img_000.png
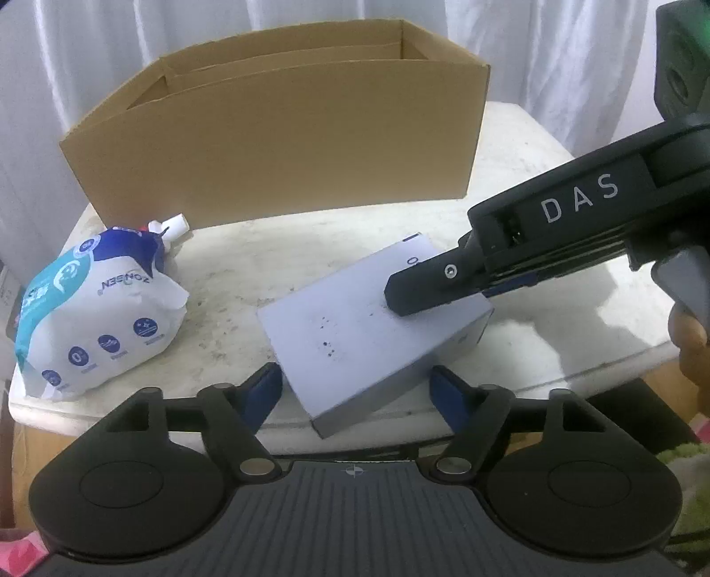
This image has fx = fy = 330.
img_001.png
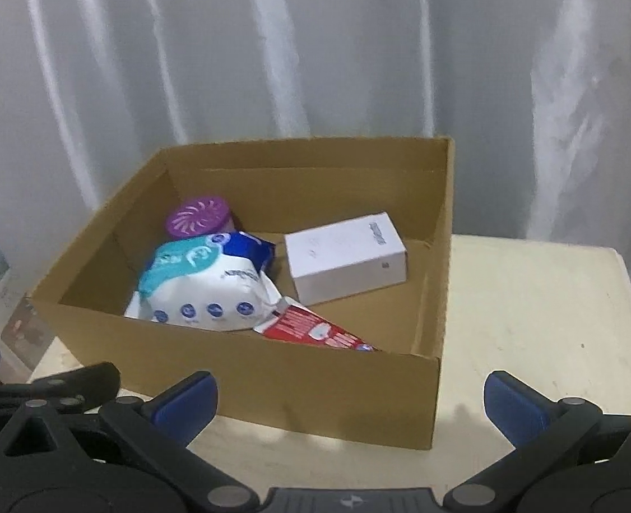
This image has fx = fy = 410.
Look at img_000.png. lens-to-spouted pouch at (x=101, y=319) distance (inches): 5.2
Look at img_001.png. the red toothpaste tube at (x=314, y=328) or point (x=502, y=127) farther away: point (x=502, y=127)
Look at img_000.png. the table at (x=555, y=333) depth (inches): 6.8
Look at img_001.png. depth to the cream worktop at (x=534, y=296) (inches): 12.6
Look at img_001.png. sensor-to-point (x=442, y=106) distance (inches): 18.6
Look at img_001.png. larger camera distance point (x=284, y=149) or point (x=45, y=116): point (x=45, y=116)
